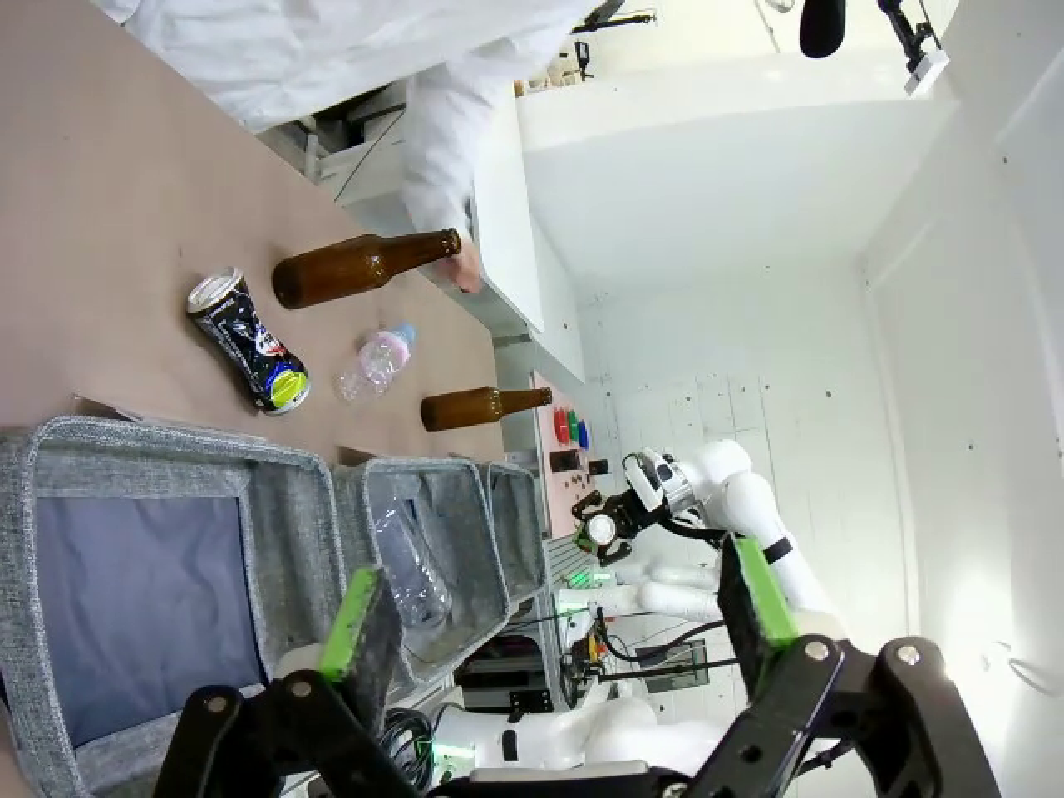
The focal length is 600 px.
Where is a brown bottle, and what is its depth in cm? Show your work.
Position in the image: (349, 266)
Edge pixels: (359, 236), (373, 288)
Apparent span = sqrt((373 - 359)^2 + (288 - 236)^2) = 54 px
True span: about 5.1 cm
Depth = focal length * true span / apparent span = 600 * 5.1 / 54 = 56.7 cm
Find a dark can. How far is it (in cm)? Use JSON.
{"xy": [220, 306], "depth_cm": 41.9}
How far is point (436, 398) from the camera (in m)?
0.882
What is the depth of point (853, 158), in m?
2.085
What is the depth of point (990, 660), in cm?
205.1
